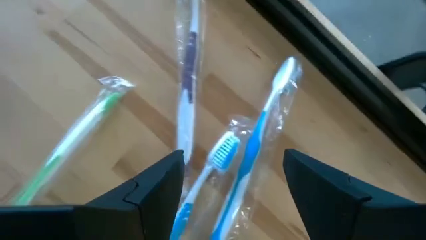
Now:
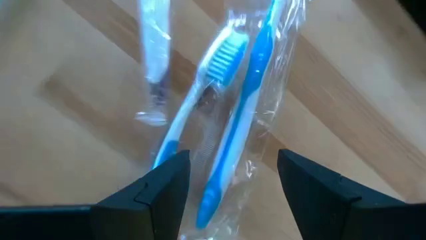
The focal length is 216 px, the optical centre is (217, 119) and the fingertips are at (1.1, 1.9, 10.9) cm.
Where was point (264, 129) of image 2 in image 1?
[253, 197]
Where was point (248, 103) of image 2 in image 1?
[243, 180]
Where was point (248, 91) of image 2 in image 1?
[243, 173]
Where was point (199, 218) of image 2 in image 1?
out of view
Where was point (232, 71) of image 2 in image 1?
[229, 160]
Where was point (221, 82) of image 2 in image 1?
[220, 168]
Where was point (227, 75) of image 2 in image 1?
[225, 163]
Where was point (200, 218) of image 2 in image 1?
out of view
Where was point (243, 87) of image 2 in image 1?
[239, 170]
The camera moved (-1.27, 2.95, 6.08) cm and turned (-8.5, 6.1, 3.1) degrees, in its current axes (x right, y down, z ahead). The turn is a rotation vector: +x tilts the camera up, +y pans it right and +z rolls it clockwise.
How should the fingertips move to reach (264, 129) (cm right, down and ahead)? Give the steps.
In image 1: (253, 197)
Lens distortion: small
With the camera's turn undone = (253, 197) rotated by (8.5, -6.1, -3.1) degrees = (232, 160)
Parallax in x = 232 - 264 = -32 px
Pixels from centre = 232 - 217 = 15 px
Depth = (focal length * move right - pixels from centre * move ahead) / parallax = (216 * (-1.27) - 15 * 6.08) / (-32) = (-274.32 - 91.2) / (-32) = -365.52 / (-32) = 11.4 cm
Right of the camera = (x - centre x) * depth / focal length = (264 - 217) * 11.4 / 216 = 2.5 cm
Down from the camera = (y - centre y) * depth / focal length = (129 - 119) * 11.4 / 216 = 0.5 cm
From the fingertips = (right, down, depth) - fingertips = (2.5, 0.5, 11.4) - (1.1, 1.9, 10.9) = (1.4, -1.4, 0.5) cm
Is that point where the fingertips would close? maybe
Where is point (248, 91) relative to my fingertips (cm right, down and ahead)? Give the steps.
In image 1: (243, 173)
Lens distortion: small
With the camera's turn undone = (243, 173) rotated by (8.5, -6.1, -3.1) degrees = (221, 139)
Parallax in y = 139 - 91 = 48 px
Pixels from centre = 139 - 119 = 20 px
Depth = (focal length * move down - pixels from centre * move ahead) / parallax = (216 * 2.95 - 20 * 6.08) / 48 = (637.2 - 121.6) / 48 = 515.6 / 48 = 10.7 cm
Right of the camera = (x - centre x) * depth / focal length = (248 - 217) * 10.7 / 216 = 1.5 cm
Down from the camera = (y - centre y) * depth / focal length = (91 - 119) * 10.7 / 216 = -1.4 cm
From the fingertips = (right, down, depth) - fingertips = (1.5, -1.4, 10.7) - (1.1, 1.9, 10.9) = (0.4, -3.3, -0.2) cm
Is that point where the fingertips would close? no
